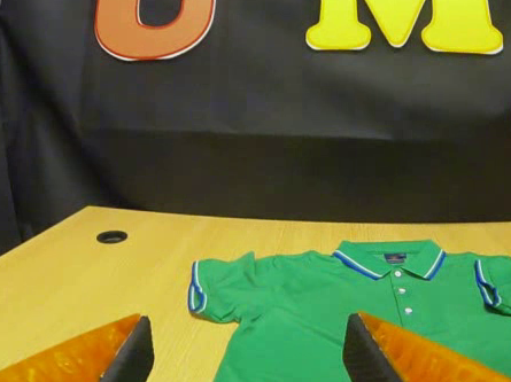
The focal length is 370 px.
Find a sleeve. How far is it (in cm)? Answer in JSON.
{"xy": [226, 282], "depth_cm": 45.7}
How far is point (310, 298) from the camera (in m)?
0.422
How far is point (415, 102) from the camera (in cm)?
57.9
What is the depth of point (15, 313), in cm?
36.1
